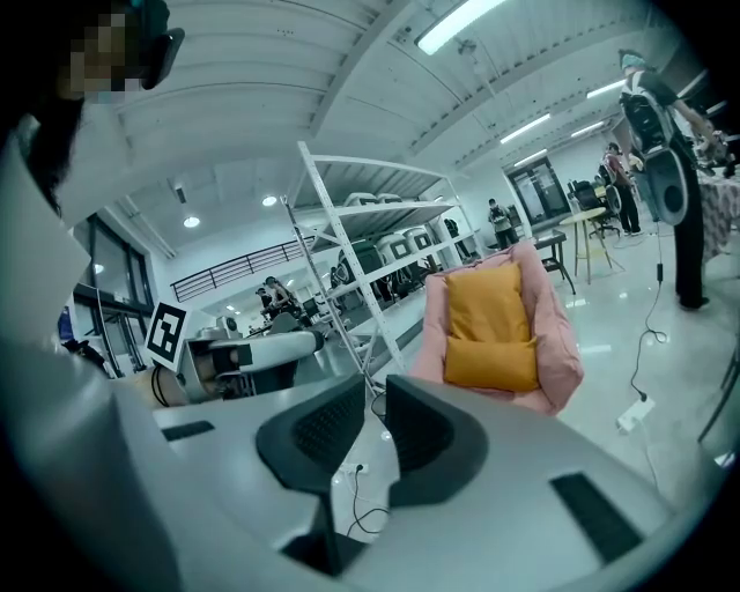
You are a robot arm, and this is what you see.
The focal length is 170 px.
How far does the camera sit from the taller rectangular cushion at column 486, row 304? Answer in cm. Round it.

69

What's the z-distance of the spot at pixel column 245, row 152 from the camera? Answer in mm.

1274

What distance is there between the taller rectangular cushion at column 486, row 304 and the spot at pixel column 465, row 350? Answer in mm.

228

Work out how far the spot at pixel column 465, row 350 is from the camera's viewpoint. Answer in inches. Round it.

24

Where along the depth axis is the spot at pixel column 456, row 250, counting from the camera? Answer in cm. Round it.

257

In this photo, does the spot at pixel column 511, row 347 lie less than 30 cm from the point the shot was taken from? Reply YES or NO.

NO

